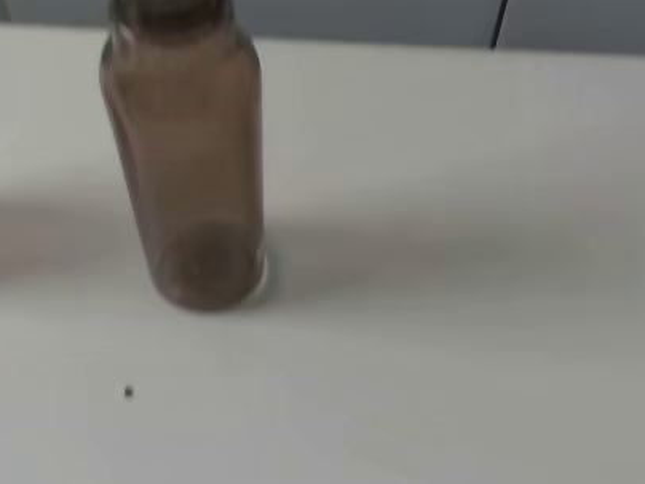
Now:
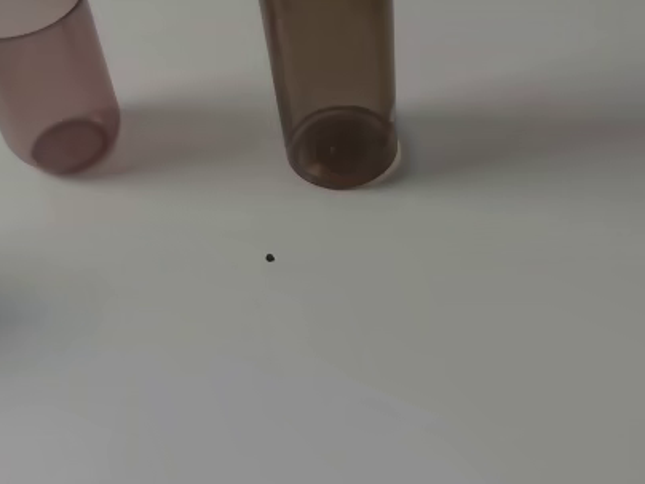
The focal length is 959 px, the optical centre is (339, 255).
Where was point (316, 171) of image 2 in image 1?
[180, 292]
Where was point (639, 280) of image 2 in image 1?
[486, 427]
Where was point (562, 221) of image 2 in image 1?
[419, 356]
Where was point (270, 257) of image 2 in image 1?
[128, 392]
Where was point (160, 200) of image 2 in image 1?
[14, 317]
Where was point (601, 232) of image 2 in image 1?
[454, 371]
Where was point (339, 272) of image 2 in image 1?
[201, 412]
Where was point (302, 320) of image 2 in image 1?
[163, 469]
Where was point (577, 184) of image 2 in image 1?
[434, 313]
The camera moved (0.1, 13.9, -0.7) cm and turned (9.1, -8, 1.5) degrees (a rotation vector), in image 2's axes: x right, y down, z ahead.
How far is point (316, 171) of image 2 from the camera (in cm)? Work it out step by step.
In image 1: (180, 292)
Lens distortion: small
With the camera's turn undone = (180, 292) rotated by (-9.1, 8, -1.5) degrees = (317, 448)
Parallax in y = 448 - 171 = 277 px
Pixels from centre = 448 - 255 = 193 px
Depth = (focal length · move down - pixels from centre · move ahead) / parallax = (959 · 13.9 - 193 · (-0.7)) / 277 = (13330.1 - (-135.1)) / 277 = 13465.2 / 277 = 48.6 cm
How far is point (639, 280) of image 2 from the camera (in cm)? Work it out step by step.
In image 1: (486, 427)
Lens distortion: small
With the camera's turn undone = (486, 427) rotated by (-9.1, 8, -1.5) degrees = (644, 593)
Parallax in y = 593 - 280 = 313 px
Pixels from centre = 593 - 255 = 338 px
Depth = (focal length · move down - pixels from centre · move ahead) / parallax = (959 · 13.9 - 338 · (-0.7)) / 313 = (13330.1 - (-236.6)) / 313 = 13566.7 / 313 = 43.3 cm
